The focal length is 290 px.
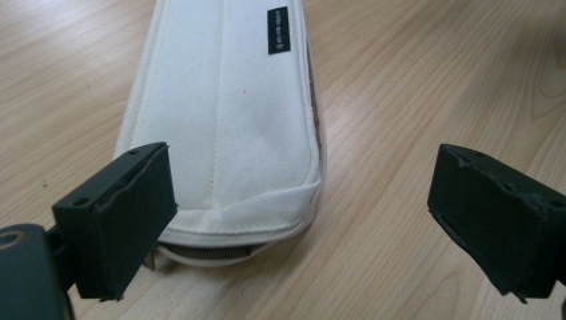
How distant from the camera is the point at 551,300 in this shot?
0.491ft

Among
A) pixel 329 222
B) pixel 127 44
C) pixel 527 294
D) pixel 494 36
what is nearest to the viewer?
pixel 527 294

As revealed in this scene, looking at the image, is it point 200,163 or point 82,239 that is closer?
point 82,239

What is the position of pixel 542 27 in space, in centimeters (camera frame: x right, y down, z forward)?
(23.7, -12.2, 26.3)

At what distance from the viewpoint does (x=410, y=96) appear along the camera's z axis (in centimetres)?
21.6

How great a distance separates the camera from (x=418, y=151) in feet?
0.63

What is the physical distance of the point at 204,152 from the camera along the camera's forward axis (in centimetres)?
14.6

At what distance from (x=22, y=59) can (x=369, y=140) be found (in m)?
0.27

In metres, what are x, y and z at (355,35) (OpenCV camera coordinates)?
(0.063, -0.108, 0.249)

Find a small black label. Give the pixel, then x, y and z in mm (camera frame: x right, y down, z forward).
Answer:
(279,30), at (-2, -75, 165)

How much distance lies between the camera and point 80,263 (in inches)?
2.54

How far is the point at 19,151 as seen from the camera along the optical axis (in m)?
0.18

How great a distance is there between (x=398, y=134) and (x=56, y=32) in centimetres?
28.3

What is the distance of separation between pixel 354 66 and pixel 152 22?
168 mm

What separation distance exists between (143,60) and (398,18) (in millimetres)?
223

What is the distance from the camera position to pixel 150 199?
83mm

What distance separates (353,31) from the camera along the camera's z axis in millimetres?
252

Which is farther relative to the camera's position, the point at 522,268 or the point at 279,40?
the point at 279,40
